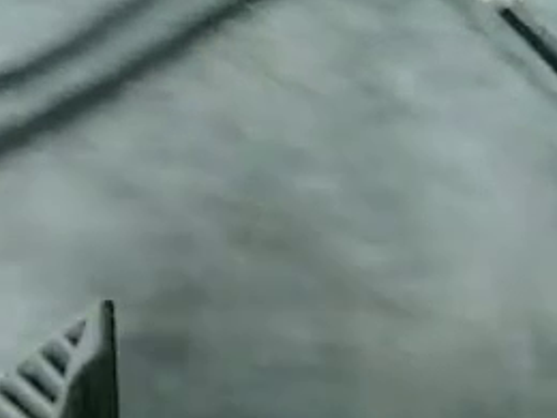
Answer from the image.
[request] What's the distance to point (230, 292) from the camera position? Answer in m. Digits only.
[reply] 0.176
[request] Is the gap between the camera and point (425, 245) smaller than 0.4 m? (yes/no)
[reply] Yes
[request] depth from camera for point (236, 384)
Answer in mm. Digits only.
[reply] 170
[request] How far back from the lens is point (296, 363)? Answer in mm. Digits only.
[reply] 176
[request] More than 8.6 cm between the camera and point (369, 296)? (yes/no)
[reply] Yes
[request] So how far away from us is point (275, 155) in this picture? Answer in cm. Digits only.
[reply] 19.2
